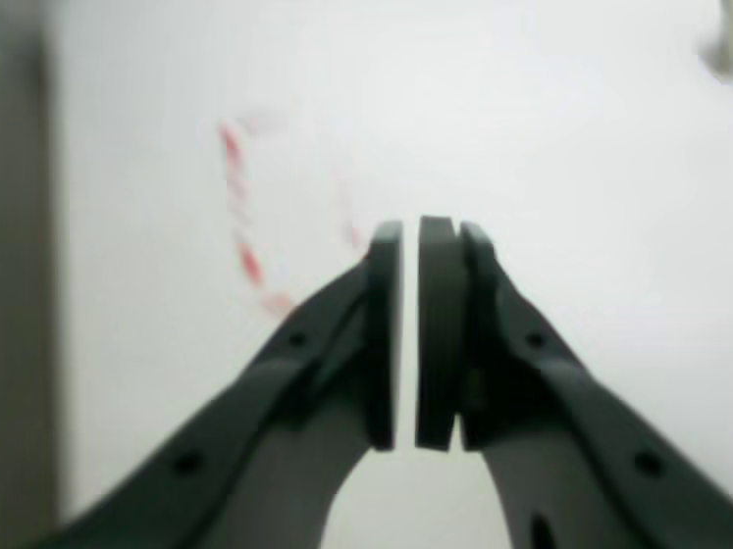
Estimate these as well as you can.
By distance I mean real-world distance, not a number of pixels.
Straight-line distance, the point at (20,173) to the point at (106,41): 22.2 cm.
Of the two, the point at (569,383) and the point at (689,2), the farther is the point at (689,2).
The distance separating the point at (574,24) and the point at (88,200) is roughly 39.8 cm.
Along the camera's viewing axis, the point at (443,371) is 9.5 cm out.
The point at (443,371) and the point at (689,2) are 37.5 cm apart.
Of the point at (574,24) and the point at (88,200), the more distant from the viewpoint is the point at (88,200).
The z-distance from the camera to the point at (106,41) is 51.3 cm.
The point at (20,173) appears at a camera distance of 64.3 cm.
